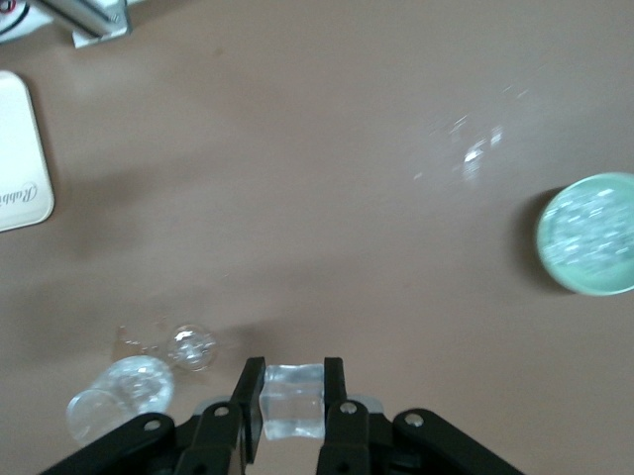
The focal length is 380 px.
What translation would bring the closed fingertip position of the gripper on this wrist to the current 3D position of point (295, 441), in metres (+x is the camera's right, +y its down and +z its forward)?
(-0.023, 0.232, 0.384)

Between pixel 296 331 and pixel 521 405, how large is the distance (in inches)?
12.39

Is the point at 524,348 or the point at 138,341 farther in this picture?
the point at 138,341

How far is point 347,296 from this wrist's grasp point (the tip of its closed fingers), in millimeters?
360

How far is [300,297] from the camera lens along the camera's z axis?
529 mm

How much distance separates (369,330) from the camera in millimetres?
520

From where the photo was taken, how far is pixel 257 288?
0.54 metres

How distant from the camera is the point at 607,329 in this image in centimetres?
48.1

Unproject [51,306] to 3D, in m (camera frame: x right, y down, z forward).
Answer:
(-0.409, 0.103, 0.579)

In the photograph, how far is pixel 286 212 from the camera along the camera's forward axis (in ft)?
1.71

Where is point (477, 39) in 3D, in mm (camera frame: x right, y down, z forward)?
(198, -249, 473)

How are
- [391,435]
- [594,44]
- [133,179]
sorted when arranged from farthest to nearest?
1. [133,179]
2. [594,44]
3. [391,435]

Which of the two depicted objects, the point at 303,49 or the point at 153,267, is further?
the point at 153,267

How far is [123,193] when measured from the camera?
54.9 centimetres

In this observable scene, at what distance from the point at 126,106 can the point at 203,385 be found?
0.42m

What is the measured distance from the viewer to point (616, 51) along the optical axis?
455 mm

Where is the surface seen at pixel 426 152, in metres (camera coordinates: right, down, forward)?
(0.138, -0.111, 0.492)

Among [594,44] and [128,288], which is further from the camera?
[128,288]

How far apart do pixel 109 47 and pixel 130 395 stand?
0.46 metres

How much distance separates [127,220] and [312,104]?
31.2 cm

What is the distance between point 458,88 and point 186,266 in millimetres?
435

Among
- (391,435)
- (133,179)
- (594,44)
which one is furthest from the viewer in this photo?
(133,179)

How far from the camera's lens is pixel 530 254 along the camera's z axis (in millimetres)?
485

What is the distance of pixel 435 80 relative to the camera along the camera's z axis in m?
0.48

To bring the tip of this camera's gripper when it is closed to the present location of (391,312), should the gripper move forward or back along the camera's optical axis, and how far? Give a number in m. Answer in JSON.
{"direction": "forward", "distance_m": 0.351}

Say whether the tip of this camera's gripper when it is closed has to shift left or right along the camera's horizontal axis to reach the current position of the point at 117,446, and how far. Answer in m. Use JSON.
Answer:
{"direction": "left", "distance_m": 0.042}

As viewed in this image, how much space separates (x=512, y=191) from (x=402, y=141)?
15.3 centimetres
